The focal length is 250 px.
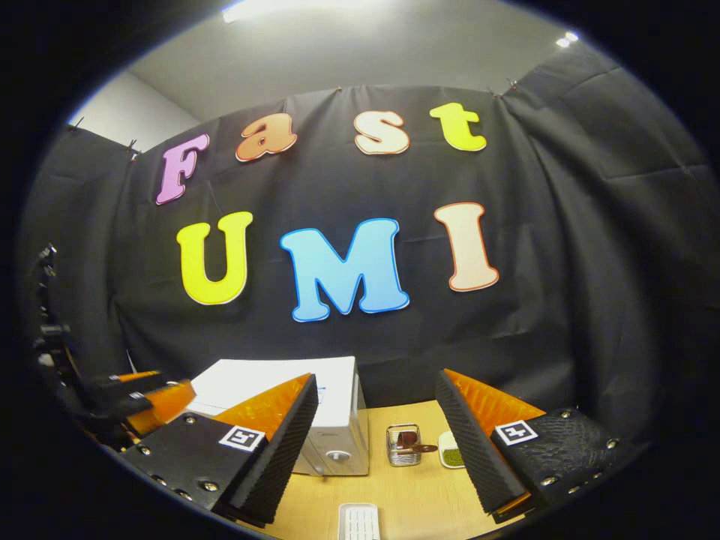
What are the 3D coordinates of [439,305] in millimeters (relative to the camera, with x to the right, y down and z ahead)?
(239, 121, 682)

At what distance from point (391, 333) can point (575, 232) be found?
0.670 meters

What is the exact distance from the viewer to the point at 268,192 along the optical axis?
0.677 meters

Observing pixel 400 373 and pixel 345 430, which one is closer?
pixel 345 430

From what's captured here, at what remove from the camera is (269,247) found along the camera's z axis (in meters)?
0.687

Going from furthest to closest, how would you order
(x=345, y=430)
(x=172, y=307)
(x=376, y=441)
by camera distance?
1. (x=172, y=307)
2. (x=376, y=441)
3. (x=345, y=430)

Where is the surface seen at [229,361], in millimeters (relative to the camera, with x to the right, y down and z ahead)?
(-385, 297, 577)

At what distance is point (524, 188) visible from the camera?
0.617 meters

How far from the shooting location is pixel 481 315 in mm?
661

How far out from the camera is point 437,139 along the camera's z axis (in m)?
0.676

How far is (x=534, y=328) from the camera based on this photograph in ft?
1.963

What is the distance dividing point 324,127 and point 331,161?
0.559ft

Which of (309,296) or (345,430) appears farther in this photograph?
(309,296)

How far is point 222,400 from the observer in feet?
1.157

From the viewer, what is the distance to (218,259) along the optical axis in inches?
26.26

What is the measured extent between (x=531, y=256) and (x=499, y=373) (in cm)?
44.6

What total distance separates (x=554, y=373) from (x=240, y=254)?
1.104 metres

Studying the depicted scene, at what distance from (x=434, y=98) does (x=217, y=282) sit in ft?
3.569

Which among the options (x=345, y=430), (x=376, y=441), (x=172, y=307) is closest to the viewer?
(x=345, y=430)

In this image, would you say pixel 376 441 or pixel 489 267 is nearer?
pixel 376 441

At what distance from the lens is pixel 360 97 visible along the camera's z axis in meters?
0.693

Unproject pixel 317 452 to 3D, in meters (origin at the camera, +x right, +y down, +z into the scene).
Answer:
(-0.085, 0.377, 0.310)

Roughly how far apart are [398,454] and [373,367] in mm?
332
